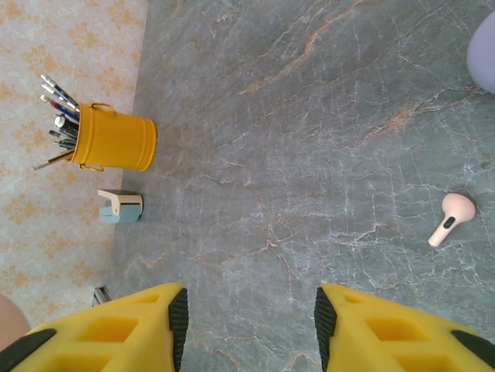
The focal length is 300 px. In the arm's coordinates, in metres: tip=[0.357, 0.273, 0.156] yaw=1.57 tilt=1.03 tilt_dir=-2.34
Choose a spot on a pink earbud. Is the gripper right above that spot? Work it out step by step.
Pink earbud: at (459, 209)
Where the gripper would land: (428, 269)
Gap right in the picture ≈ 0.023 m
Gap up in the picture ≈ 0.034 m
Picture right, in the arm's axes = (cos(yaw), sin(yaw)) = (cos(1.57), sin(1.57)) = (0.001, 1.000)
Picture up, in the arm's axes = (-sin(yaw), cos(yaw)) = (-1.000, 0.001)
Move = gap right × picture right + gap up × picture up = 0.023 × (0.001, 1.000) + 0.034 × (-1.000, 0.001) = (-0.034, 0.023) m
Goal = tip + move = (0.357, 0.273) + (-0.034, 0.023) = (0.323, 0.296) m
Length of the move = √((-0.034)² + 0.023²) = 0.041 m
Lined up (within 0.02 m)? 0.041 ≥ 0.02, so no
